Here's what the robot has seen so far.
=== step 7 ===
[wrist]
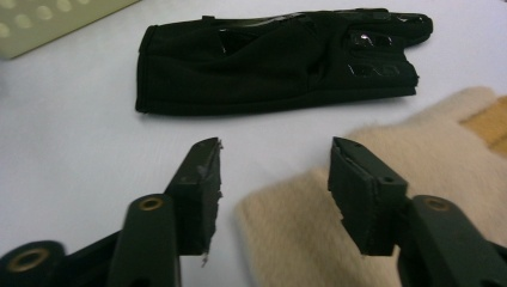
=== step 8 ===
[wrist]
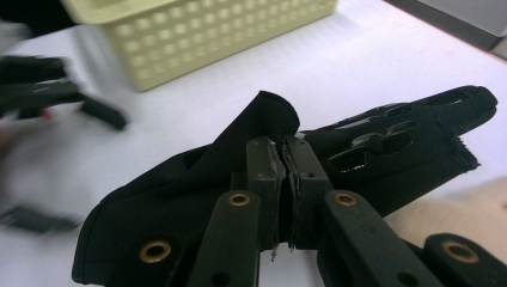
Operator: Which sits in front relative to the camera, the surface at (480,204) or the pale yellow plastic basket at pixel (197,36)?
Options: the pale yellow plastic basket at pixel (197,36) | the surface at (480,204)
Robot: the surface at (480,204)
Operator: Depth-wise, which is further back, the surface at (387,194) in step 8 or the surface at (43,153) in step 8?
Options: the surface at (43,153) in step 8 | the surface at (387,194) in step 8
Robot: the surface at (43,153) in step 8
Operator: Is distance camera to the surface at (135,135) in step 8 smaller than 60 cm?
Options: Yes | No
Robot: Yes
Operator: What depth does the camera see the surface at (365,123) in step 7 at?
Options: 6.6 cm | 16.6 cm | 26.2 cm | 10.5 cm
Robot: 16.6 cm
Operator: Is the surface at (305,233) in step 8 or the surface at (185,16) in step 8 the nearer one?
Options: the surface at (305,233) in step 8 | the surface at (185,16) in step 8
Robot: the surface at (305,233) in step 8
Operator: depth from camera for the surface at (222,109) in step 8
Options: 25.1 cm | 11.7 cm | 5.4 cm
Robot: 25.1 cm
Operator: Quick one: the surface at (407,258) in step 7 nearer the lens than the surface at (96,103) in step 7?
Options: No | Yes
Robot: Yes
